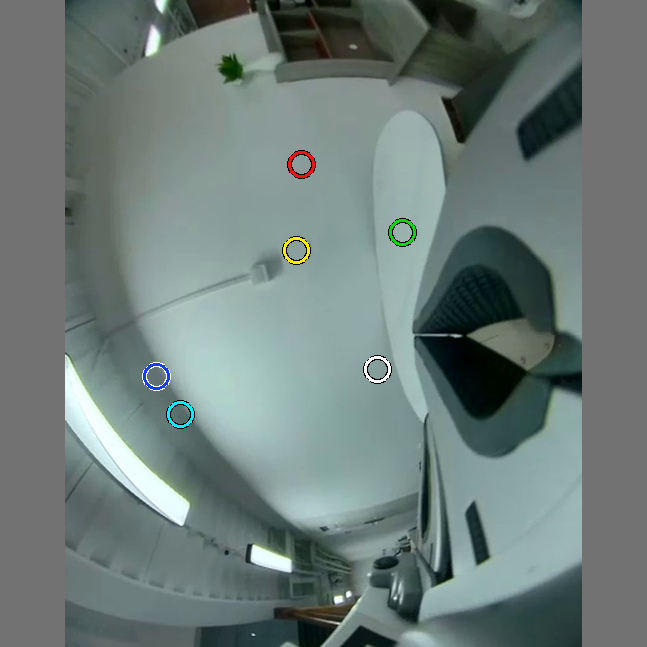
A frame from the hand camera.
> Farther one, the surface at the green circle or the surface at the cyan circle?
surface at the cyan circle
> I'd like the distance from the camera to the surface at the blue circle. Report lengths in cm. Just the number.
93.3
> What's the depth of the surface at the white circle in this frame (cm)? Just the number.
108.5
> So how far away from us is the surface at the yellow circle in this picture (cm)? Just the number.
83.8
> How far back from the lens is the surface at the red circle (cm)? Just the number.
71.5
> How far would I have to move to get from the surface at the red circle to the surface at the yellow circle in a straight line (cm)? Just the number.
40.9
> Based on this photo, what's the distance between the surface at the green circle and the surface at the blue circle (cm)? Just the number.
153.6
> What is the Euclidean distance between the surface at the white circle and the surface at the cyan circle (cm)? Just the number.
137.8
